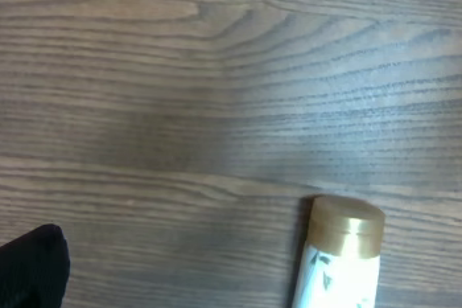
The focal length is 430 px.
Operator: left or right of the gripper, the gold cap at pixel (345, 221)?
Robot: Right.
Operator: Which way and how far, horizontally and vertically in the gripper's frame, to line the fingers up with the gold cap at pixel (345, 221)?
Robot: 3.6 centimeters to the right, then 10.9 centimeters down.
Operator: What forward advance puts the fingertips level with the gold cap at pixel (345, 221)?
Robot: 13.0 centimeters.
